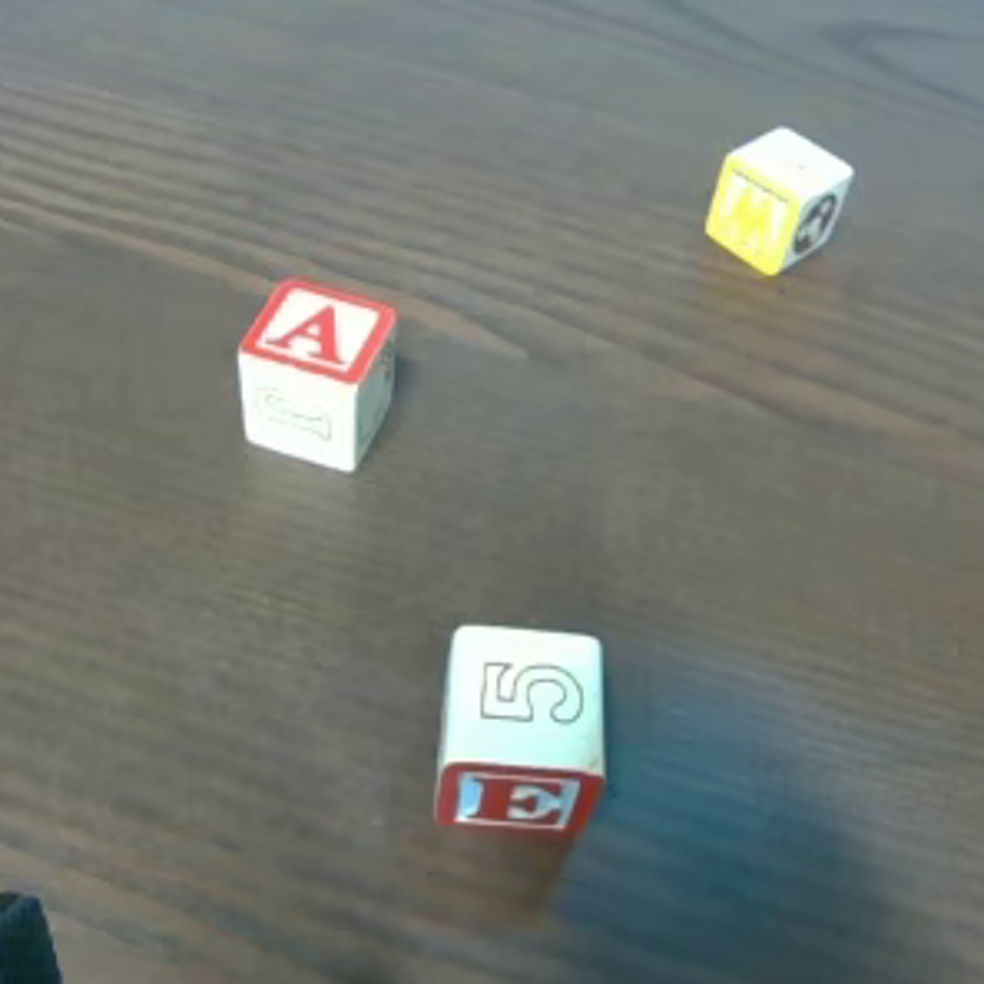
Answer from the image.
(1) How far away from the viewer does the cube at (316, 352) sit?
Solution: ~25.1cm
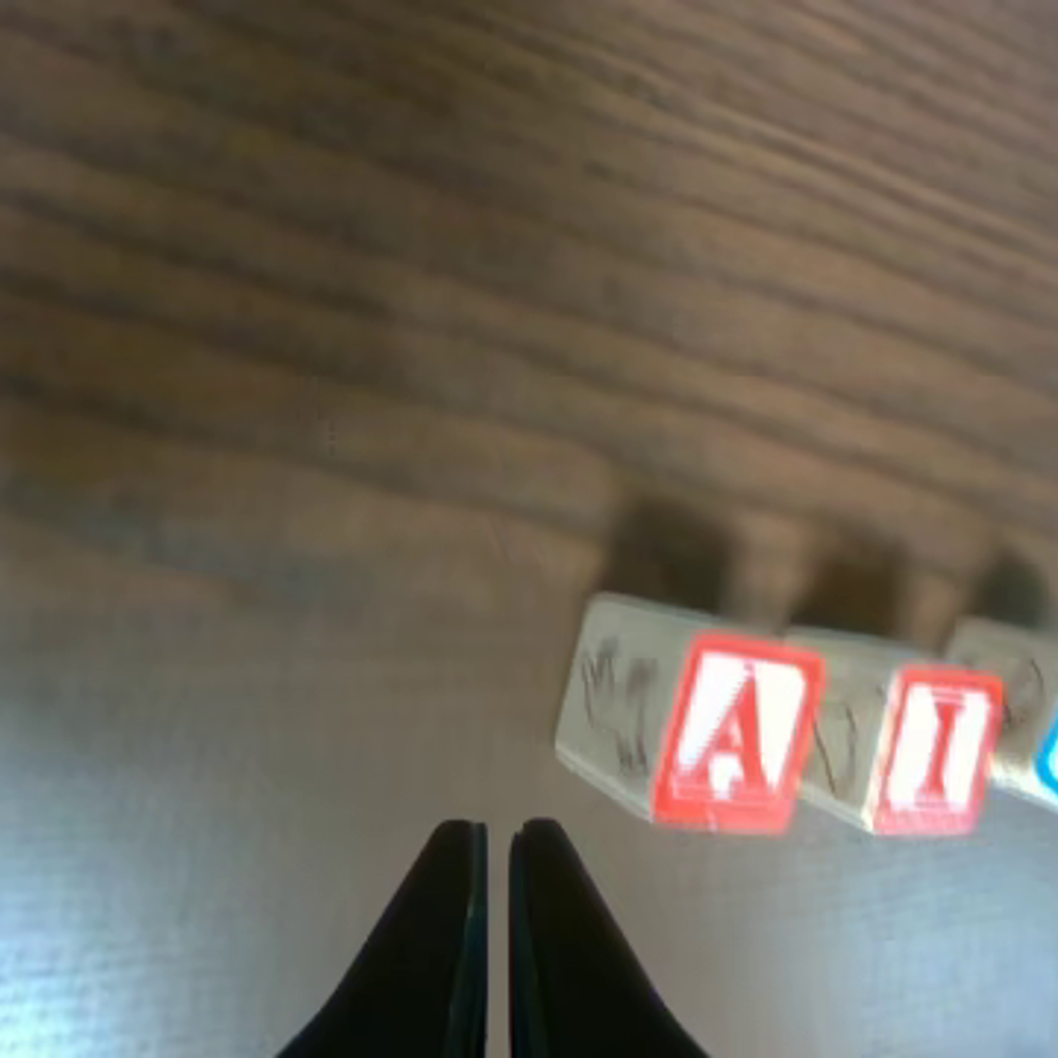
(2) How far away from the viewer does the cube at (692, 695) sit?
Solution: ~15.0cm
